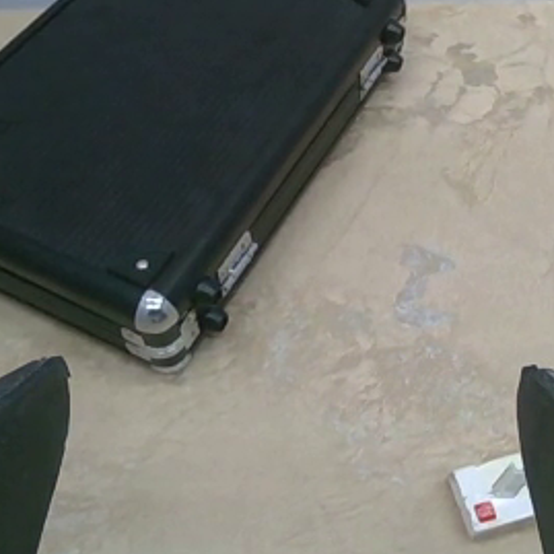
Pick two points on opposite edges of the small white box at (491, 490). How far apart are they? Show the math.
Actual size ≈ 3.0 cm
Opposite edges: (483, 463), (502, 528)
Size in the image = √((502 - 483)² + (528 - 463)²) = 68 px
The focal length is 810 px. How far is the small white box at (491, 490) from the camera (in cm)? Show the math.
Depth = focal length · actual size / size in the image = 810 · 3.0 / 68 = 35.7 cm
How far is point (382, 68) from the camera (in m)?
0.532
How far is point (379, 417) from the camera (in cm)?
41.0
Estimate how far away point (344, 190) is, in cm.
50.1
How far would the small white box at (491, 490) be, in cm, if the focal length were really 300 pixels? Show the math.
Depth = focal length · actual size / size in the image = 300 · 3.0 / 68 = 13.2 cm
